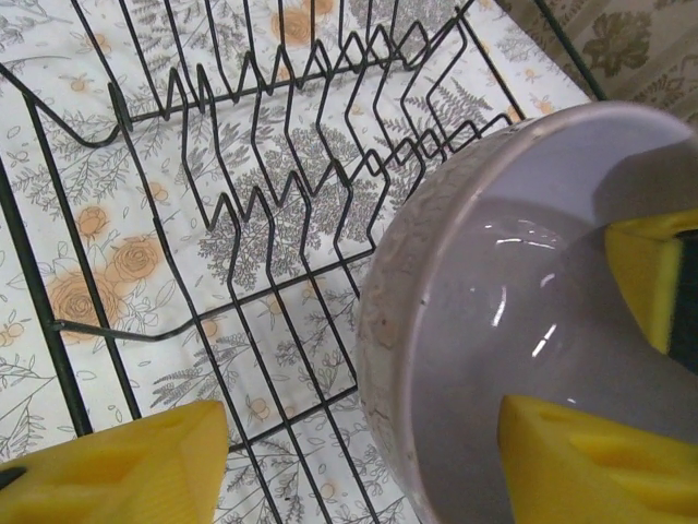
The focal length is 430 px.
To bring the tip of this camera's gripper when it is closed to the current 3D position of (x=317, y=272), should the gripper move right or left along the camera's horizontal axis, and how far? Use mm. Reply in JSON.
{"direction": "left", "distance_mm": 26}

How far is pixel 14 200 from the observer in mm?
267

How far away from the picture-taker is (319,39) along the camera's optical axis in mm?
358

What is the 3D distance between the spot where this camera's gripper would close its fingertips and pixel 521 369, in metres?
0.080

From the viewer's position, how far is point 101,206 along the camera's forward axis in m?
0.288

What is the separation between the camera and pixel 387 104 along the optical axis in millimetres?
373

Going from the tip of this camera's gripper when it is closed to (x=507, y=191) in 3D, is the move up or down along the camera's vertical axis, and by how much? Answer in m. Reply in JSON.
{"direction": "up", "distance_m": 0.055}

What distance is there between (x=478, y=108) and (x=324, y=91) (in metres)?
0.149

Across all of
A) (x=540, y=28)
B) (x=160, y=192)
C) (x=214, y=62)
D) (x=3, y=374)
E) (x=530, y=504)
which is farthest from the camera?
(x=540, y=28)

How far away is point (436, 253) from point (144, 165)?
0.288 metres

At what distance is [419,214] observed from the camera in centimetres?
8.9

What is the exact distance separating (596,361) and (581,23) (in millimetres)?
458

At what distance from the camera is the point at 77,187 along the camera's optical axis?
287mm

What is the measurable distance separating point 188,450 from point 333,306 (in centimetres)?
23.5

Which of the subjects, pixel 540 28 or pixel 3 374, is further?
pixel 540 28

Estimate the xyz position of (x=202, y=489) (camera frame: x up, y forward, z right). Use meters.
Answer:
(-0.043, 0.079, -0.028)

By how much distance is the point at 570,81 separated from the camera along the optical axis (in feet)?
1.448

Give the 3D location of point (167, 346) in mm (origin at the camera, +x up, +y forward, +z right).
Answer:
(-54, 272, -119)

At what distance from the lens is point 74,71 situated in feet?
1.020

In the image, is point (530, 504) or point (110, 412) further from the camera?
point (110, 412)

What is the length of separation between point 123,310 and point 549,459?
0.892 feet

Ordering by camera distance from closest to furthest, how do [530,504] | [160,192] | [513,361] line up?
[530,504], [513,361], [160,192]

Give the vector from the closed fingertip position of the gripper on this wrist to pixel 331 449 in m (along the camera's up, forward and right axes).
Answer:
(-0.088, 0.185, -0.016)

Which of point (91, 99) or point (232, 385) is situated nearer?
point (232, 385)

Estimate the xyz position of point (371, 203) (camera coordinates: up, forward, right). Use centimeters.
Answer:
(4.7, 34.0, 1.5)

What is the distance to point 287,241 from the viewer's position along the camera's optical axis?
1.028 ft

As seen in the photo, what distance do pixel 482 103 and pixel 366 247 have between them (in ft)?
0.635
